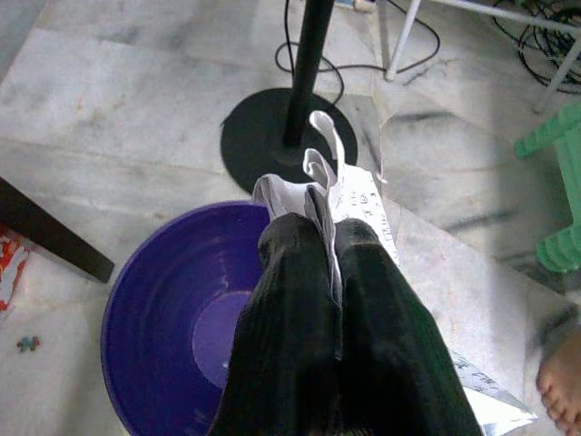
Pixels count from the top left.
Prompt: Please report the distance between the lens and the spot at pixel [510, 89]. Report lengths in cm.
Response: About 93.4 centimetres from the camera.

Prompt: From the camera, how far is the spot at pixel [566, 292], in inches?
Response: 30.6 inches or so.

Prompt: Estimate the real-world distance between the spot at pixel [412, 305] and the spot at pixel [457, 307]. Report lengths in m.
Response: Straight line: 0.748 metres.

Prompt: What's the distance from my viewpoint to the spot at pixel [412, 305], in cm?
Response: 6.2 centimetres or so.

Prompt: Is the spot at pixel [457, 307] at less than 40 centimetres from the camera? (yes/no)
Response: No.

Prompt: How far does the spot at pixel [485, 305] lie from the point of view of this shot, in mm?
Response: 735 millimetres.

